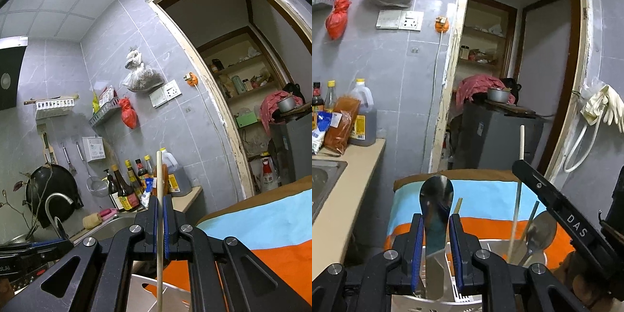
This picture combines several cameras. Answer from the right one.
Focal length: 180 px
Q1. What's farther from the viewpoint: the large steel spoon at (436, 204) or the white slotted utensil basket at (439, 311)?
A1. white slotted utensil basket

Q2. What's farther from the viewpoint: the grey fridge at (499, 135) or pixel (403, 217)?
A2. grey fridge at (499, 135)

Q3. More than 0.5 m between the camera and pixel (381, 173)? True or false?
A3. True

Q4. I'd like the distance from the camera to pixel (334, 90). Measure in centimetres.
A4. 55.8

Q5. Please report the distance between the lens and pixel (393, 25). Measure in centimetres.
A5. 52.4

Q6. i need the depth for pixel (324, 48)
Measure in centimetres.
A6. 47.7

